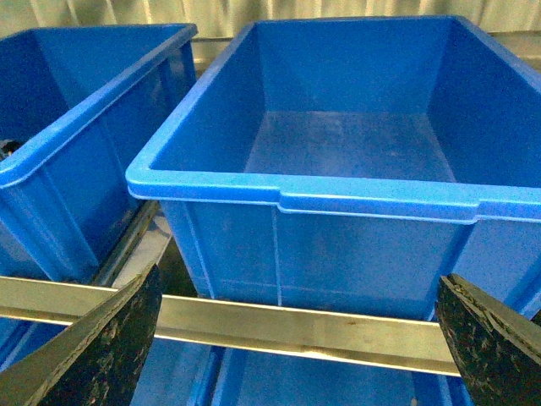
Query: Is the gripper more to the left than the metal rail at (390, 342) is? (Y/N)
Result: Y
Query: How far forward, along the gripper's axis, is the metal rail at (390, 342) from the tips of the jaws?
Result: about 12 centimetres
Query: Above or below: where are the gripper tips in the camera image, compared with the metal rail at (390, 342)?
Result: above
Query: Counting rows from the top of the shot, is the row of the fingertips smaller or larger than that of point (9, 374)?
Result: smaller
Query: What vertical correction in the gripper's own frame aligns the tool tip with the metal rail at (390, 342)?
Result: down by 19 centimetres
